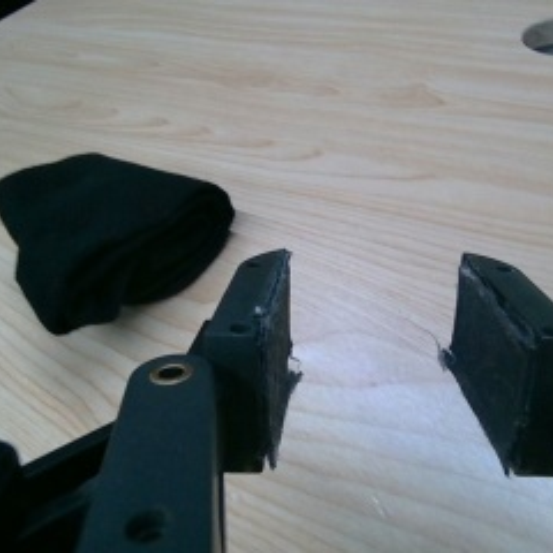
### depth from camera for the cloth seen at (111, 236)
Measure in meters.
Approx. 0.19m

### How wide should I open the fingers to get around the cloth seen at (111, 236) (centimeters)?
Approx. 9cm

